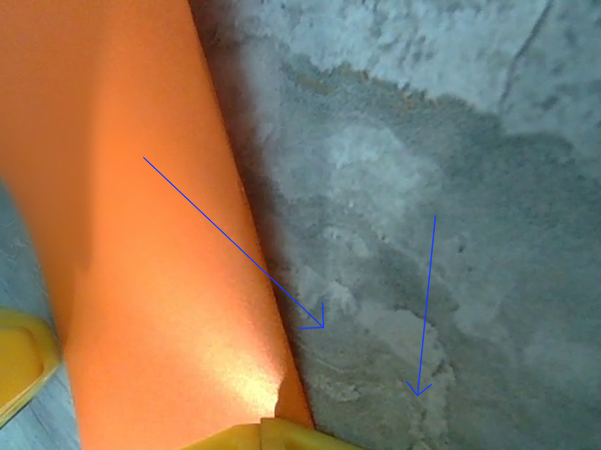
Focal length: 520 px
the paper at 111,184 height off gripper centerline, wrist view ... Up by 38 mm
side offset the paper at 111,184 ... Left by 32 mm
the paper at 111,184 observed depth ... 109 mm
